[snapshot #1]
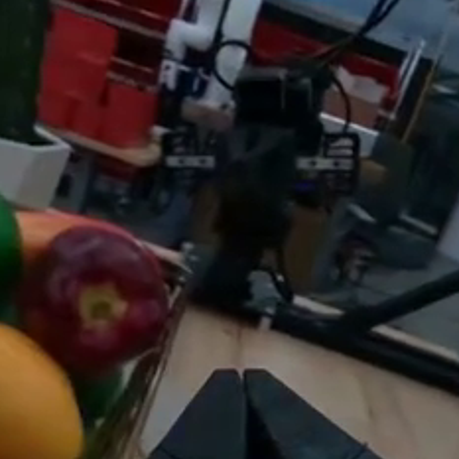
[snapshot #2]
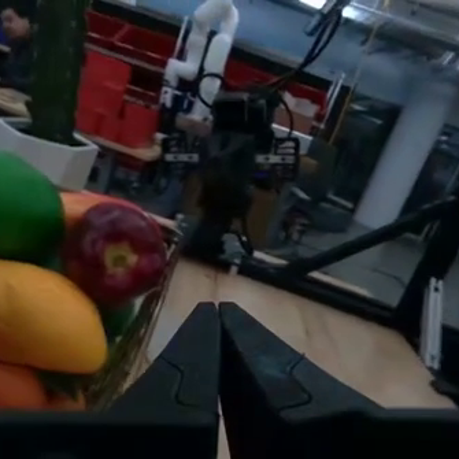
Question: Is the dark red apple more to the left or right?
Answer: Left.

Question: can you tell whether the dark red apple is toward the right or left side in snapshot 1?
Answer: Left.

